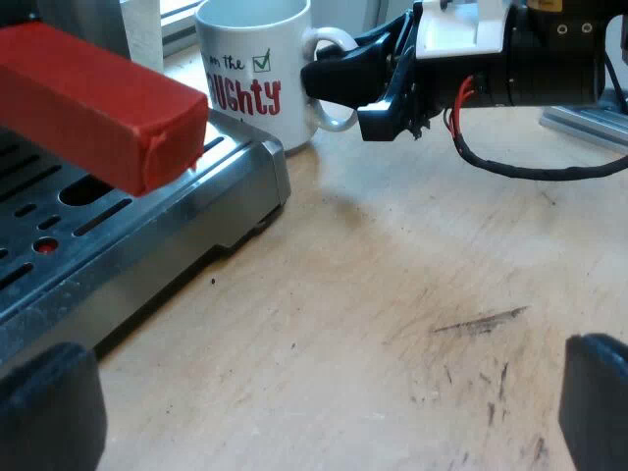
Question: Range to pixel [315, 428], in centimeters? Tell me briefly.
Answer: About 28.2 centimeters.

Question: Range to the mug at [258, 74], in centimeters? Tell me briefly.
Answer: About 39.6 centimeters.

Question: Range to pixel [283, 392], in centimeters? Tell me briefly.
Answer: About 29.5 centimeters.

Question: Range to pixel [383, 209], in centimeters? Tell me briefly.
Answer: About 42.3 centimeters.

Question: Range to the desk at [392, 295], in centimeters? Tell me briefly.
Answer: About 35.6 centimeters.

Question: Range to pixel [333, 92], in centimeters? Tell me briefly.
Answer: About 40.1 centimeters.

Question: Which is more close to camera, pixel [173, 251] or pixel [160, 115]? Tell me briefly.
Answer: Should be pixel [160, 115].

